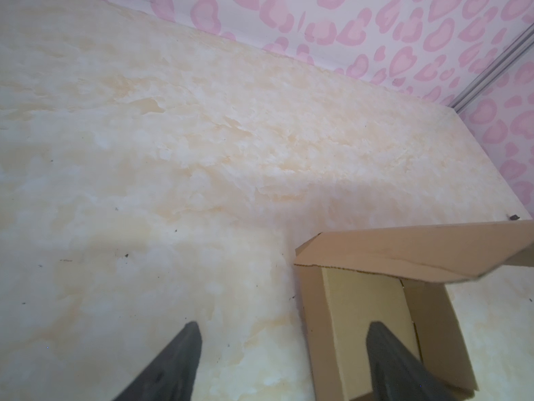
I need the distance between the fingertips and the box at pixel x=360, y=307.

About 8.2 inches.

